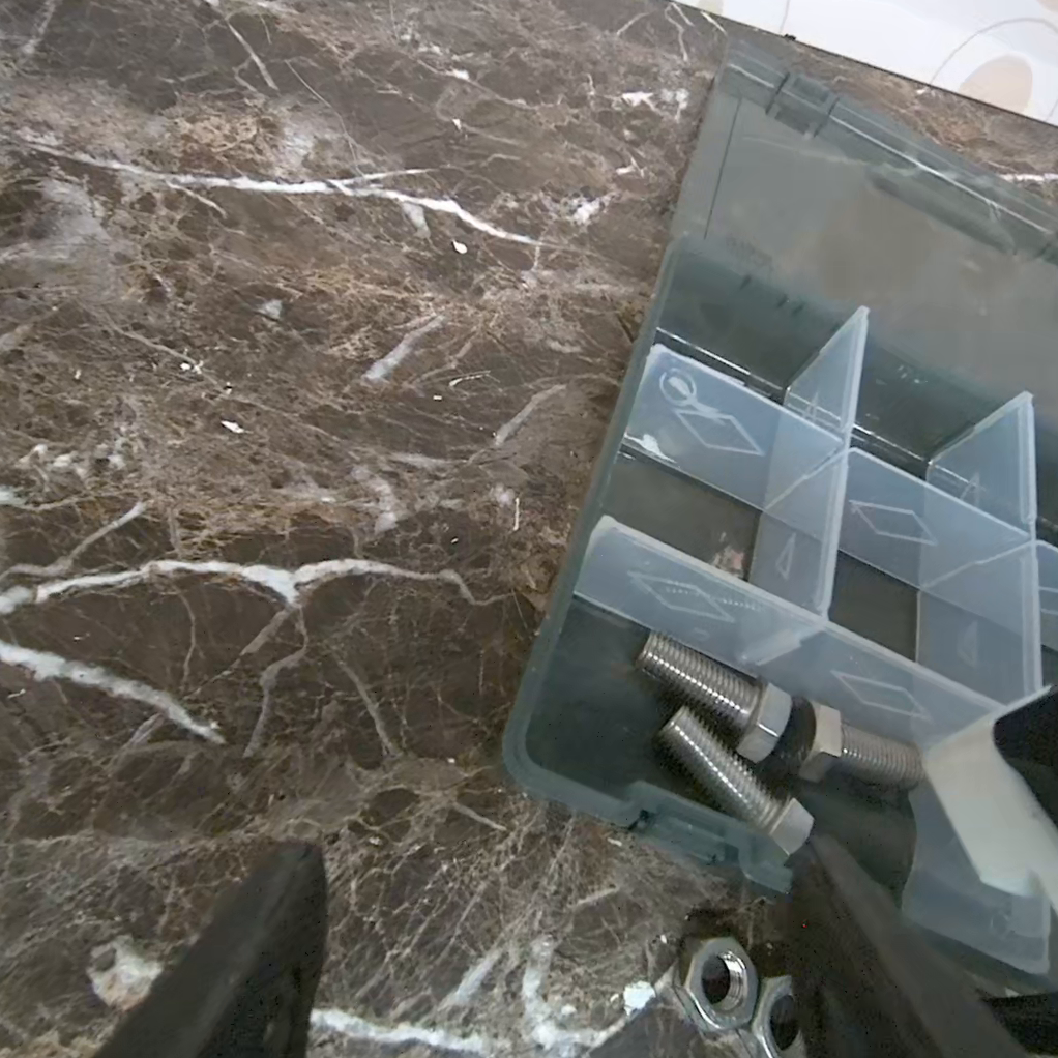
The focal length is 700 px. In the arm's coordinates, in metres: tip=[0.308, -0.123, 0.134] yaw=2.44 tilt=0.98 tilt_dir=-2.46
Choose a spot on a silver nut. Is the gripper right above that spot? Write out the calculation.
Silver nut: pixel (716, 987)
Spot straight below the gripper: (430, 890)
Gap right in the image ≈ 0.088 m
Gap up in the image ≈ -0.025 m
Image right, in the arm's axes = (cos(yaw), sin(yaw)) = (cos(2.44), sin(2.44)) = (-0.764, 0.645)
Image up, in the arm's axes = (-sin(yaw), cos(yaw)) = (-0.645, -0.764)
Move = gap right × image right + gap up × image up = 0.088 × (-0.764, 0.645) + (-0.025) × (-0.645, -0.764) = (-0.051, 0.076) m
Goal = tip + move = (0.308, -0.123) + (-0.051, 0.076) = (0.257, -0.047) m
Distance to move = √((-0.051)² + 0.076²) = 0.092 m
Lined up (within 0.02 m)? 0.092 ≥ 0.02, so no
